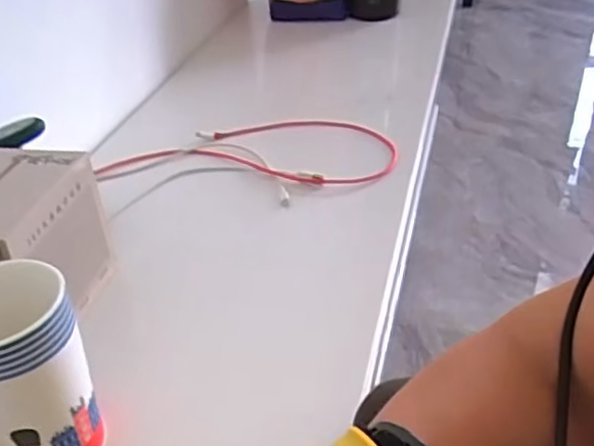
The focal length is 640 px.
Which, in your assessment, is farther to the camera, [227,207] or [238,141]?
[238,141]

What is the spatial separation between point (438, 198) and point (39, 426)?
1.196m

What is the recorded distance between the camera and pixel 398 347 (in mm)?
1090

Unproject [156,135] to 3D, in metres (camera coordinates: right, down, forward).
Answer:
(-0.257, -0.159, 1.172)

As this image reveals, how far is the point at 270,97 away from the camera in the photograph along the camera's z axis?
1.210 m

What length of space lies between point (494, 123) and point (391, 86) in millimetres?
694

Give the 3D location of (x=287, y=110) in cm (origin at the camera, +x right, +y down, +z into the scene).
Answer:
(-1.9, -20.9, 122.7)

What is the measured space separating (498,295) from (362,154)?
1.470 ft

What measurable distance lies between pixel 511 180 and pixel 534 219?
173 mm

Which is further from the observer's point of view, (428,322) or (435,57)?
(435,57)

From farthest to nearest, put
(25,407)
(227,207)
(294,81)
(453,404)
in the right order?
(294,81) > (227,207) > (25,407) > (453,404)

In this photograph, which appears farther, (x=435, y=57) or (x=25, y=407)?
(x=435, y=57)

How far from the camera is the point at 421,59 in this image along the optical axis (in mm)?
1300

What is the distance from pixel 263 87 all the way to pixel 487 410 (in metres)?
0.956

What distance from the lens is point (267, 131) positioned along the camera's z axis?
89.7cm

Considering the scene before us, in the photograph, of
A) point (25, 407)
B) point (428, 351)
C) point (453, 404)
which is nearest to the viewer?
point (453, 404)

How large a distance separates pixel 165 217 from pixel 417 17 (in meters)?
0.817

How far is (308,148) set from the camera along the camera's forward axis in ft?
3.033

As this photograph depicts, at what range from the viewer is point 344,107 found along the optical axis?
1.268 meters

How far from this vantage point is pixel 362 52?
1.264 m

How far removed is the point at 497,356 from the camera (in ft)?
1.126

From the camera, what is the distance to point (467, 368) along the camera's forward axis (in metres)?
0.342

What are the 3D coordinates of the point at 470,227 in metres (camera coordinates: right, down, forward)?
(0.363, 0.012, 1.387)
